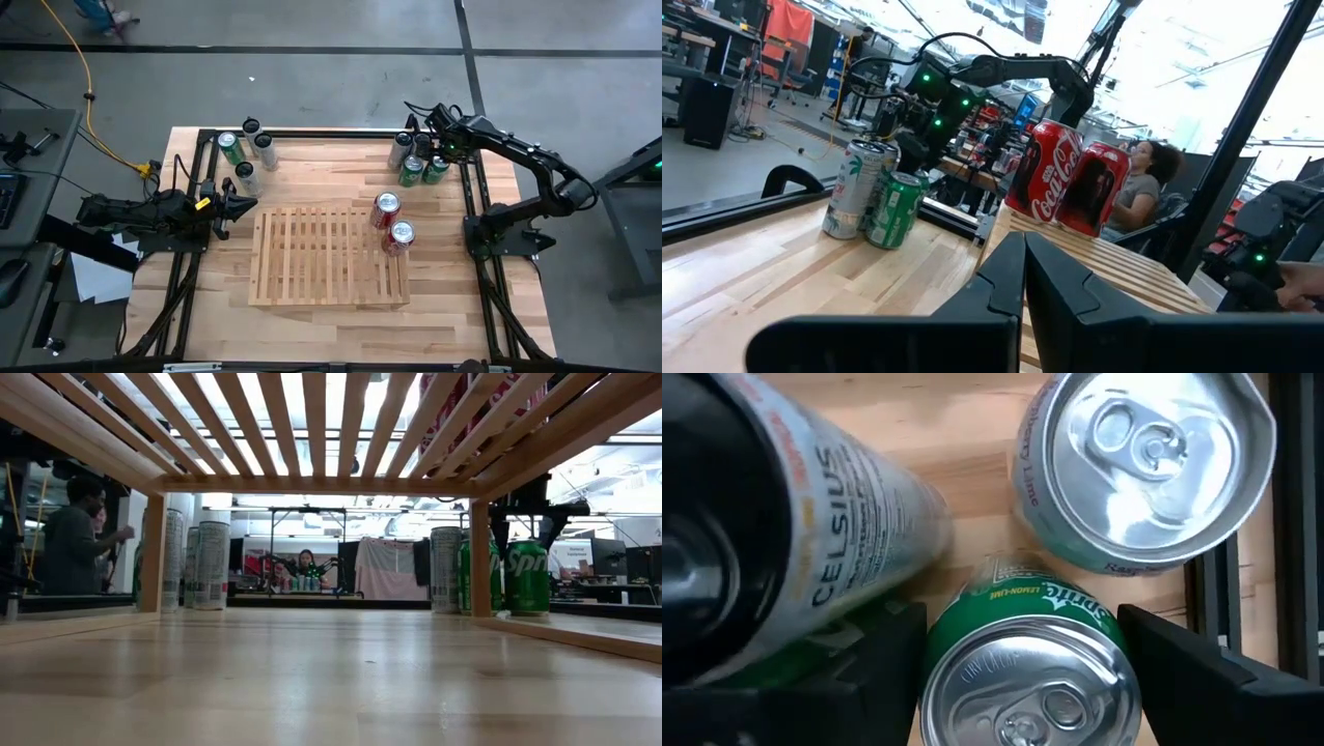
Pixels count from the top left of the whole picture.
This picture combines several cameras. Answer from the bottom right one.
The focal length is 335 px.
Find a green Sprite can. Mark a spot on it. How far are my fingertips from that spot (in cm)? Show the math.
Where the fingertips would meet: pixel (1032, 617), depth ≈ 10.9 cm
Green Sprite can: pixel (1029, 674), depth ≈ 7.5 cm
Forward = object depth - fingertip depth = 7.5 - 10.9 = -3.4 cm
Right of the fingertips ≈ -0.4 cm
Down from the fingertips ≈ 0.7 cm
Total distance = sqrt(forward^2 + right^2 + down^2) = sqrt((-3.4)^2 + (-0.4)^2 + 0.7^2) = 3.5 cm
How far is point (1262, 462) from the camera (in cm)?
7.7
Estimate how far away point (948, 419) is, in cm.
19.2
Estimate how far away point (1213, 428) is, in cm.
7.5
